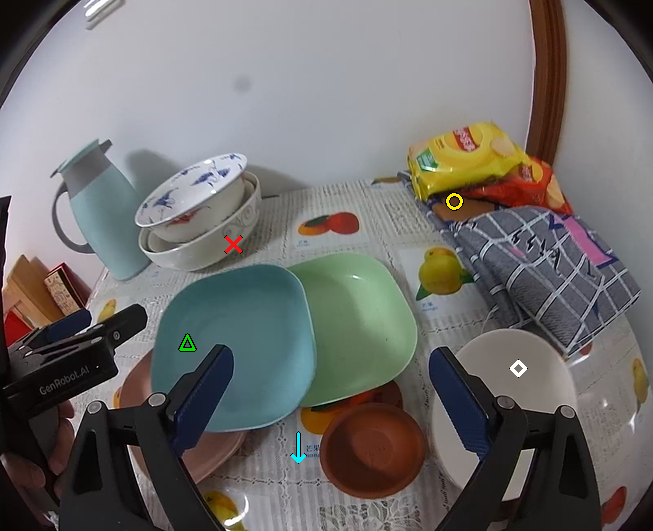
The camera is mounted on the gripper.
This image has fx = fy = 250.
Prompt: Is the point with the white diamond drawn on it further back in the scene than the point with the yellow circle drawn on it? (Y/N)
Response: N.

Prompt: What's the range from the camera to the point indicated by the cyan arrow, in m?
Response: 0.161

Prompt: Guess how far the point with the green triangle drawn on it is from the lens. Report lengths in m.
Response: 0.201

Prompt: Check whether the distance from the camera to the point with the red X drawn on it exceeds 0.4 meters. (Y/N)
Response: N.

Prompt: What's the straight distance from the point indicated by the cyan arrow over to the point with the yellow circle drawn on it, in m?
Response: 0.378

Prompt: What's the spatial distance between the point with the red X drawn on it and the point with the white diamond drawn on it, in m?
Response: 0.322

